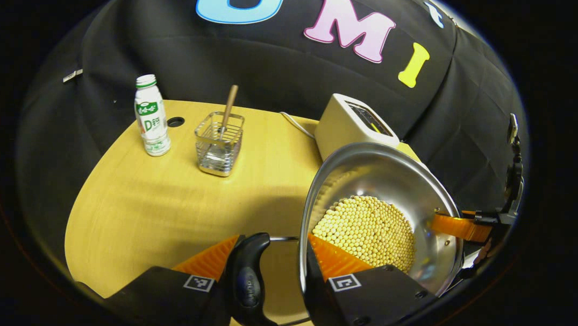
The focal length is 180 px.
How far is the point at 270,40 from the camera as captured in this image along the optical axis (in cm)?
44.9

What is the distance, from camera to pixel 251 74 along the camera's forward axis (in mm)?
547

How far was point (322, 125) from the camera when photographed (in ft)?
1.585

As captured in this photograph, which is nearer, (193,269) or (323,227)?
(193,269)

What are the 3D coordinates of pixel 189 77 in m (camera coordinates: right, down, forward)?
(-0.356, -0.355, 0.484)

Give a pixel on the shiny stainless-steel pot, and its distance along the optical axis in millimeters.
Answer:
(385, 176), 229 millimeters

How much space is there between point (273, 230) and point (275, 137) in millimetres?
289

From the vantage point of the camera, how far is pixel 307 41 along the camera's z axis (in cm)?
47.0

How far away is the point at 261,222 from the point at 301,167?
189mm

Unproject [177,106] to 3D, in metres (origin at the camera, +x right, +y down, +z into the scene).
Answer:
(-0.362, -0.207, 0.455)

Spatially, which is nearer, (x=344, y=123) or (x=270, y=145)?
(x=344, y=123)

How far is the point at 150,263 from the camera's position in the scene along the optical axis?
0.151 m

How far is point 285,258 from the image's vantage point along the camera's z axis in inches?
9.46

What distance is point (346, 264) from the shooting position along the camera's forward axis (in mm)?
86

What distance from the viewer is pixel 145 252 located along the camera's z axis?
0.160m

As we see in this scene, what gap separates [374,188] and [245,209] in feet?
0.711

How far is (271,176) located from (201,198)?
155 mm

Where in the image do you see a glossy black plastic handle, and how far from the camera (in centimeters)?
(246, 285), 7.3 centimeters

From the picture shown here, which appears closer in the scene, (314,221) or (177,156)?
(314,221)

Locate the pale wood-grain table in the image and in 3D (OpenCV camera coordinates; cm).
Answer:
[154,203], at (-23.3, 8.4, 22.8)
